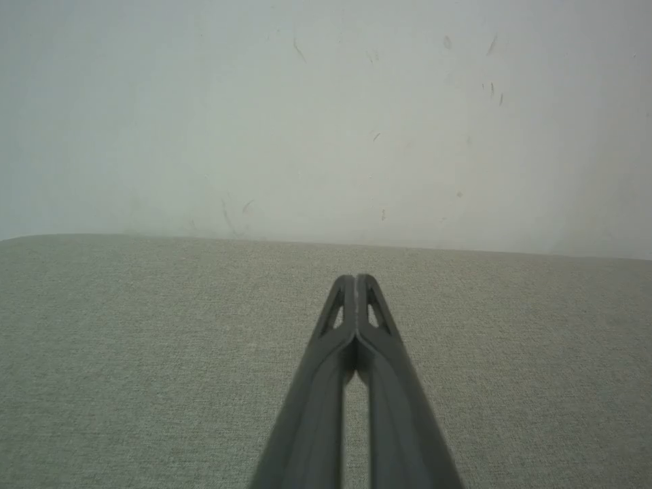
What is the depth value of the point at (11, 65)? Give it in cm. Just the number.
47.4
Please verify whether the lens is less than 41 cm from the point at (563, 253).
No
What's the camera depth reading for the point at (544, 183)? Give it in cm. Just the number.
52.8
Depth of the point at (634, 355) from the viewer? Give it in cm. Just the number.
26.2
